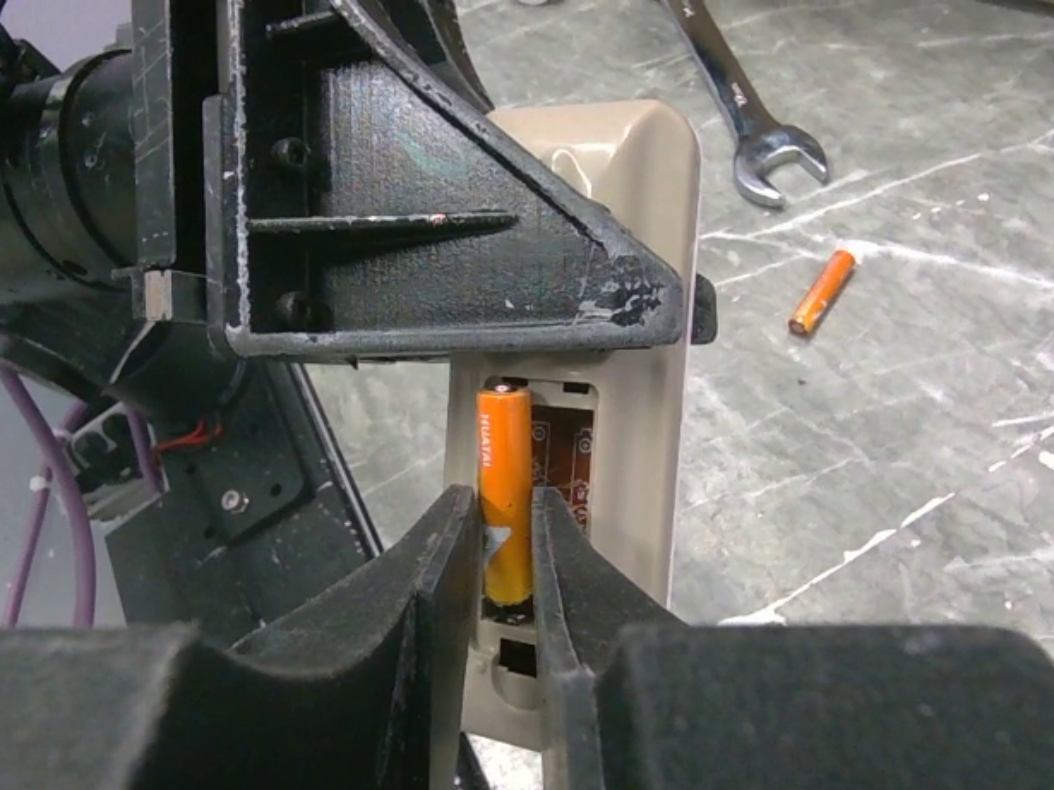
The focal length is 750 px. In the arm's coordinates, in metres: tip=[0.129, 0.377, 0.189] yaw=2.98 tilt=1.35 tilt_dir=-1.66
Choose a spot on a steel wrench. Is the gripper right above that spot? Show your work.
Steel wrench: pixel (775, 144)
Spot straight below the gripper: (500, 501)
Error right in the picture ~ 0.084 m
Error up in the picture ~ 0.238 m
Picture right, in the arm's axes = (cos(yaw), sin(yaw)) = (cos(2.98), sin(2.98)) = (-0.987, 0.161)
Picture up, in the arm's axes = (-sin(yaw), cos(yaw)) = (-0.161, -0.987)
Move = error right * picture right + error up * picture up = 0.084 * (-0.987, 0.161) + 0.238 * (-0.161, -0.987) = (-0.121, -0.221) m
Target = tip + move = (0.129, 0.377) + (-0.121, -0.221) = (0.008, 0.156) m
Distance to move = sqrt((-0.121)**2 + (-0.221)**2) = 0.252 m
Lined up (within 0.02 m)? 0.252 >= 0.02, so no
